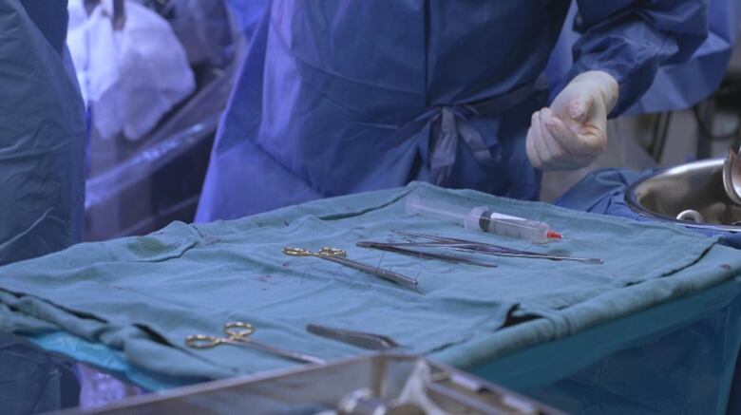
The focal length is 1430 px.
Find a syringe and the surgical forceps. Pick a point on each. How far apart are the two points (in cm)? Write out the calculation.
Syringe: at (483, 220), depth ≈ 147.6 cm
Surgical forceps: at (486, 249), depth ≈ 138.5 cm
Offset in the image plane ≈ 2.7 cm
Depth offset = 147.6 − 138.5 = 9.1 cm
Total distance = √(offset in the image plane² + depth offset²) = √(2.7² + 9.1²) = 9.5 cm
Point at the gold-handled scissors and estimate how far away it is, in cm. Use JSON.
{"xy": [246, 341], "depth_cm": 111.5}
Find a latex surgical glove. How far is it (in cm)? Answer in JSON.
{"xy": [573, 123], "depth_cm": 155.6}
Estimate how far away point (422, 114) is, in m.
1.732
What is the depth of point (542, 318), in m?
1.155
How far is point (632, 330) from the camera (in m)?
1.231
